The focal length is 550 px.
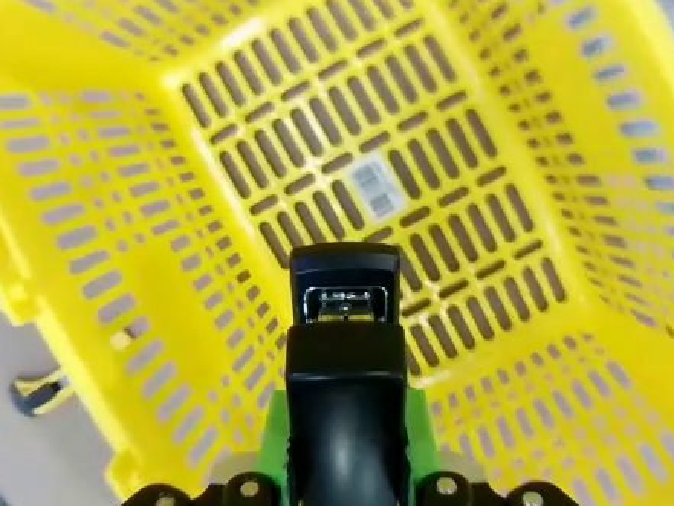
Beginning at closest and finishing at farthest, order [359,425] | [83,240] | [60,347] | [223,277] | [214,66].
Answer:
1. [359,425]
2. [60,347]
3. [83,240]
4. [223,277]
5. [214,66]

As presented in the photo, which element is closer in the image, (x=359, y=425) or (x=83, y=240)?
(x=359, y=425)

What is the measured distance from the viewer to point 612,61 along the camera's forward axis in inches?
7.21

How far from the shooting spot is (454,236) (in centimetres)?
35.0

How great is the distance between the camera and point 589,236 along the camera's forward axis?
29.7cm

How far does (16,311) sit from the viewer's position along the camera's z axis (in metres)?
0.18

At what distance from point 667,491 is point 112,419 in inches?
9.16

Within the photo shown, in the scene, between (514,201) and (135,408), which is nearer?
(135,408)

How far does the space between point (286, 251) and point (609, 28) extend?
245 millimetres

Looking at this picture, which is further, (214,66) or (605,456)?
(214,66)

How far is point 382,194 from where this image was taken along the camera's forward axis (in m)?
0.35

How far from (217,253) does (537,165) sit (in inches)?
7.92

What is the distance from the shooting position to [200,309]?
285mm

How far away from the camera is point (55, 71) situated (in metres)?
0.25

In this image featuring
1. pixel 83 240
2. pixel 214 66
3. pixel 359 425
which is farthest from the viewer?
pixel 214 66

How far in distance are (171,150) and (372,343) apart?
25.4 cm

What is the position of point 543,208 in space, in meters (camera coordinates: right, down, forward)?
(0.131, -0.028, 0.338)

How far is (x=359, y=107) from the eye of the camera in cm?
34.2

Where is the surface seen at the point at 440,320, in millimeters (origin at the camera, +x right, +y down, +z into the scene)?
(68, 44, 360)

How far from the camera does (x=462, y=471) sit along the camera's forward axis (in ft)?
0.35

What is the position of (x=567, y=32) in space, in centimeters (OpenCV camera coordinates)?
(9.4, -9.0, 20.1)

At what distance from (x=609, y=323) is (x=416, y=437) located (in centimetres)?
24.7

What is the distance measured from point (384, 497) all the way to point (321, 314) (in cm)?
4.9
